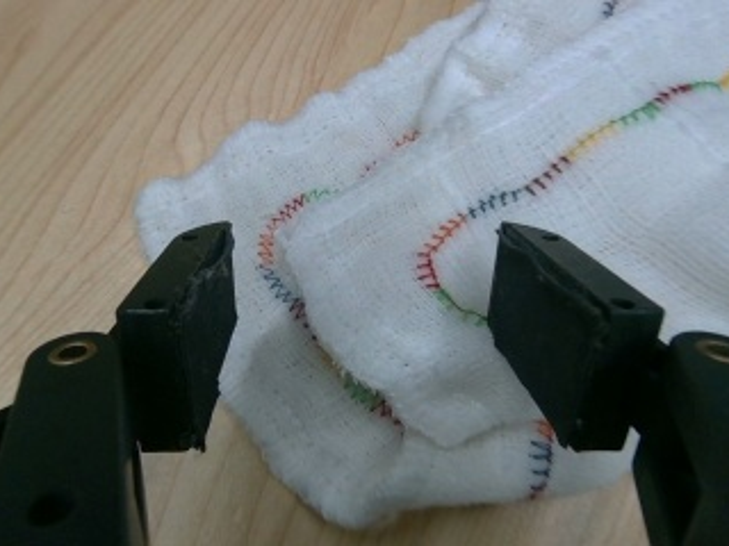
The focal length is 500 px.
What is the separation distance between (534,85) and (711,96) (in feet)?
0.13

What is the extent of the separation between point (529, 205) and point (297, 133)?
2.75 inches

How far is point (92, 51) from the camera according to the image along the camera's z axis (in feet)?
0.51

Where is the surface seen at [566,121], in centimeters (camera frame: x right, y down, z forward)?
(4.7, -3.6, 11.9)

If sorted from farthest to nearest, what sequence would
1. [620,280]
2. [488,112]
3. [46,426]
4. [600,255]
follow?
1. [488,112]
2. [600,255]
3. [620,280]
4. [46,426]

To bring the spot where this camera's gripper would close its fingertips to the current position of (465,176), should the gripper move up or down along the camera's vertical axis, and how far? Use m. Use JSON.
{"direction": "up", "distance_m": 0.019}

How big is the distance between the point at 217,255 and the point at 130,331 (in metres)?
0.03

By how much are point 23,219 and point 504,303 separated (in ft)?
0.42

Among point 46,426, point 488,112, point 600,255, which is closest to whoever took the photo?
point 46,426

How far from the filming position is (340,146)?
14.1 cm

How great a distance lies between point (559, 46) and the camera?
137 mm

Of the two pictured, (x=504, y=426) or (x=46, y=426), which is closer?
(x=46, y=426)

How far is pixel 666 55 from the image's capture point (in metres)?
0.12

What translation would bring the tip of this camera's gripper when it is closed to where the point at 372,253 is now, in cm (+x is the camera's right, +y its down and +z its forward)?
(0.4, 0.0, 0.9)

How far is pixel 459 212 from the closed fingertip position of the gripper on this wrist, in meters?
0.03

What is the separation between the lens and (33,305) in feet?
0.40

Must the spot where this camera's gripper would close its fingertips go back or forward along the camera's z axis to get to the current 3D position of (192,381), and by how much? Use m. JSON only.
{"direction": "back", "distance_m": 0.034}

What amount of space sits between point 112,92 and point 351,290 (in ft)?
0.34

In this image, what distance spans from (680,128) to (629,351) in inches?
2.75

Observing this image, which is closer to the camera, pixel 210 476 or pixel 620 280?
pixel 620 280

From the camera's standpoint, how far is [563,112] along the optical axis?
0.12m

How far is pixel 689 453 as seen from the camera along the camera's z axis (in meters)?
0.06

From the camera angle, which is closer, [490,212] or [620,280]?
[620,280]

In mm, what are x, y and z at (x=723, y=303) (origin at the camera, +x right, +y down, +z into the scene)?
(67, 6, 96)

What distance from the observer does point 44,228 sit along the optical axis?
0.13 metres

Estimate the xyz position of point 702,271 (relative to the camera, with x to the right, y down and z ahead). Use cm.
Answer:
(6.5, 0.0, 10.0)

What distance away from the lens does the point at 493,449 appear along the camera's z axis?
10.6 centimetres
